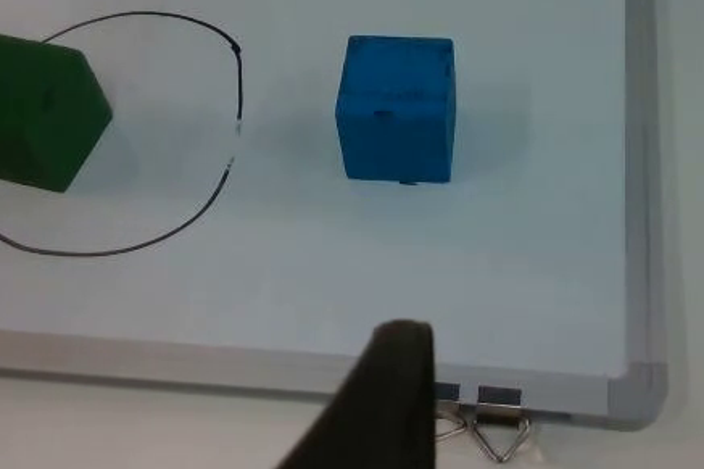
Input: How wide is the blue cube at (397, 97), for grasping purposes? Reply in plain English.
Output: The blue cube at (397, 97) is approximately 0.052 m in width.
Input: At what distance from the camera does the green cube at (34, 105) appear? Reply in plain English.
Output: The camera sees the green cube at (34, 105) at a depth of 0.438 m.
